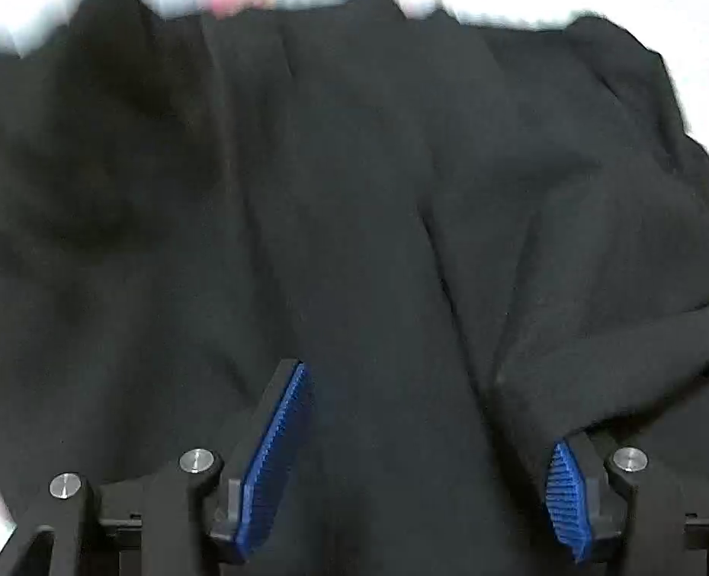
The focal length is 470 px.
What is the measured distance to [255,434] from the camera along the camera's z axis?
0.091 m

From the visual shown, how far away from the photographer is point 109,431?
146mm

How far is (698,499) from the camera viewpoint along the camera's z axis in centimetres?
6.3

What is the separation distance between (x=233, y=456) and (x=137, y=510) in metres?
0.022

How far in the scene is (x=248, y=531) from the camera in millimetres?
71

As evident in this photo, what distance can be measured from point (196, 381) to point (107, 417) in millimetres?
37

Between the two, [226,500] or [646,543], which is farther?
[226,500]

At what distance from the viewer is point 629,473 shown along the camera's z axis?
7.0cm

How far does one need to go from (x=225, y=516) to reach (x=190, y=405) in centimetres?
9.4

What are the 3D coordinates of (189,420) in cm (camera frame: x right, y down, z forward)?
(-5.9, 4.7, 15.5)

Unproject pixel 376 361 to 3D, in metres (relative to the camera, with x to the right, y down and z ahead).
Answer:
(0.008, 0.027, 0.174)

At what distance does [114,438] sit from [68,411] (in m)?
0.021

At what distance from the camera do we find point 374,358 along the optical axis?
6.85 inches

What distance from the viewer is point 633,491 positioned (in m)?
0.066

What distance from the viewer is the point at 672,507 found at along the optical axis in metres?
0.059

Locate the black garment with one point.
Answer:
[390,215]
